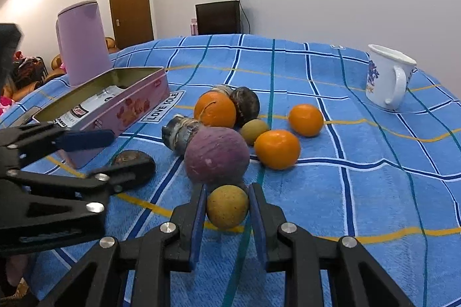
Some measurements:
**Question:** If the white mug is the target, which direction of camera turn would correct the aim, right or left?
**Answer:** right

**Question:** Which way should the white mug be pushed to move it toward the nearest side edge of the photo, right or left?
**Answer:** right

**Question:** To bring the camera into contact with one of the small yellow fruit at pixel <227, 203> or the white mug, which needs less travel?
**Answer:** the small yellow fruit

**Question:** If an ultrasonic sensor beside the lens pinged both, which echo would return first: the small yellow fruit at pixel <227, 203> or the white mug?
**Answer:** the small yellow fruit

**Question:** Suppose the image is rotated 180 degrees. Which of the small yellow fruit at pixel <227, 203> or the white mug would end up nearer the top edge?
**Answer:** the small yellow fruit

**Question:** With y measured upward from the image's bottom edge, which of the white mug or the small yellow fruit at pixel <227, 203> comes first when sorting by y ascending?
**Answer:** the small yellow fruit

